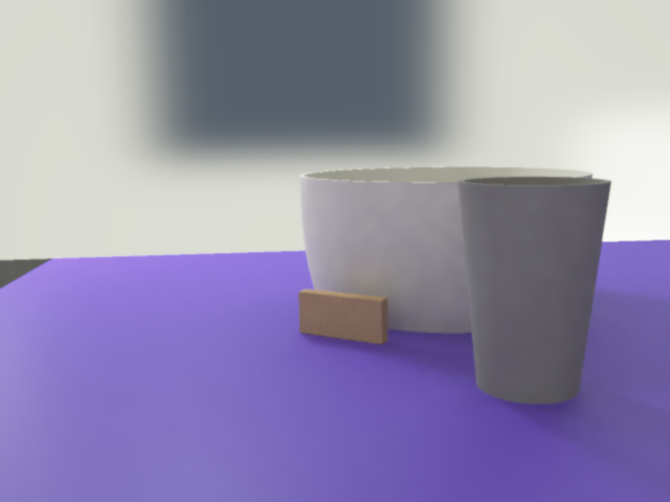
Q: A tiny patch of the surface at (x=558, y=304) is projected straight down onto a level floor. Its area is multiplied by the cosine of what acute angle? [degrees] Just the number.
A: 84
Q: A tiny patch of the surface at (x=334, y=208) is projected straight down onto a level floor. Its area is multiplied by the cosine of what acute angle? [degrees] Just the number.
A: 88
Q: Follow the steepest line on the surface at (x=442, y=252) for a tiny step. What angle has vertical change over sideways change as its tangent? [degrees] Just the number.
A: 84
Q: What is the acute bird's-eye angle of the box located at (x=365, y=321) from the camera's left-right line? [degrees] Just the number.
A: 30
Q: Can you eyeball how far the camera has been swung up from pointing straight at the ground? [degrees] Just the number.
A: 81
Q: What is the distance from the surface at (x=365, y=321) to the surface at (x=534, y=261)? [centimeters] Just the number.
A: 15
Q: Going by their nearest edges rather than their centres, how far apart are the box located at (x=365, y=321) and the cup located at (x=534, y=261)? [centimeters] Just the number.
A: 8
